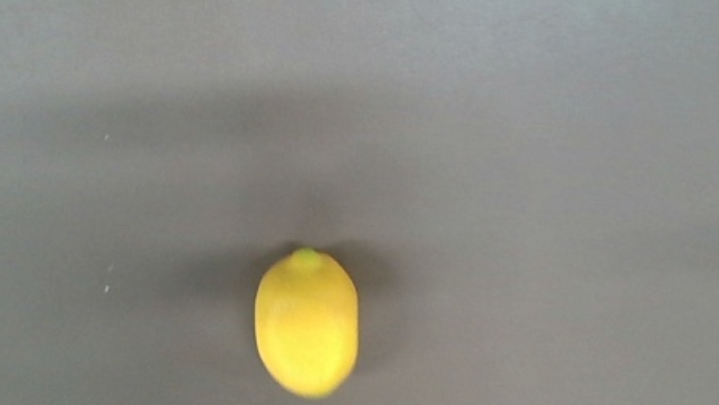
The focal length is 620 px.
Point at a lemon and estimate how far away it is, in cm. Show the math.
Position in the image: (305, 305)
Edges: (306, 249), (306, 396)
Size in the image = 396 - 249 = 147 px
Real size ~ 8.4 cm
Depth = focal length * real size / size in the image = 620 * 8.4 / 147 = 35.4 cm
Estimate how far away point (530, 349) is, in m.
0.40
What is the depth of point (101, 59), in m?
0.35
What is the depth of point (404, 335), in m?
0.40
